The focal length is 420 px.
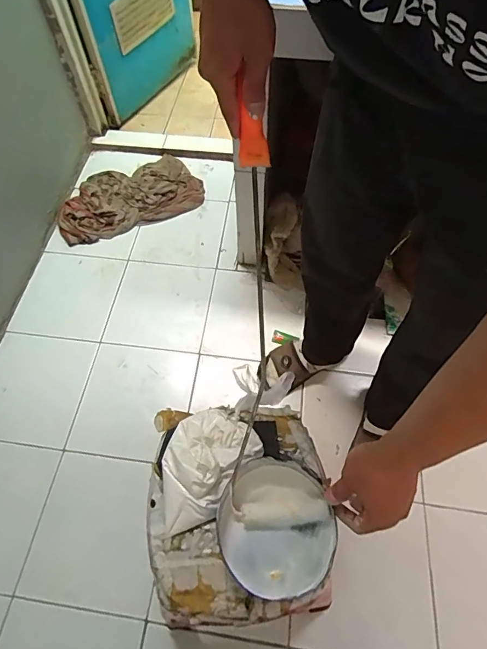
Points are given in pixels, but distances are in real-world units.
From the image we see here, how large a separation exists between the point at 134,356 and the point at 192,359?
172mm

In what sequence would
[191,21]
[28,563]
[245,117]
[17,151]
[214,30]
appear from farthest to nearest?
[191,21] > [17,151] > [28,563] > [245,117] > [214,30]

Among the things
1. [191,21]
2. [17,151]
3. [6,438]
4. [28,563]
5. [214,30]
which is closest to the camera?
[214,30]

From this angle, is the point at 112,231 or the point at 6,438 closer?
the point at 6,438

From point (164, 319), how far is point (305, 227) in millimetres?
636

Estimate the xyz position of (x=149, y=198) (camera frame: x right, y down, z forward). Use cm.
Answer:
(-34.3, -47.0, 146.7)

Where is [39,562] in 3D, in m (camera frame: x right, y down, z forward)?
(-0.461, 0.524, 1.021)

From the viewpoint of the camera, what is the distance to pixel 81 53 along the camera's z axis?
1389mm

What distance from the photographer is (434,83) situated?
0.35 m

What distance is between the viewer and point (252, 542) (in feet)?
1.91

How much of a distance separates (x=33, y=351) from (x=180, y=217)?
63.9cm

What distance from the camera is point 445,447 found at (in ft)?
1.35

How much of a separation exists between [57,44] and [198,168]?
636 millimetres

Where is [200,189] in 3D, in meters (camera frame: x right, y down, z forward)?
(-0.163, -0.518, 1.512)

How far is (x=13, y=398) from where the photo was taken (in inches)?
47.20

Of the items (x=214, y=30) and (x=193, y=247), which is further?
(x=193, y=247)

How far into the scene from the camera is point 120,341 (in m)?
1.25

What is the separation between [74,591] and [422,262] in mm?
1018

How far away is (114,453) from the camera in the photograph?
1.14 m

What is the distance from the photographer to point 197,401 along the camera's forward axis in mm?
1168

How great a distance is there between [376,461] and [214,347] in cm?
81.2

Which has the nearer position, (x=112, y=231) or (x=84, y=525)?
(x=84, y=525)

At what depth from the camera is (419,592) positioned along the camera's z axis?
1002 mm
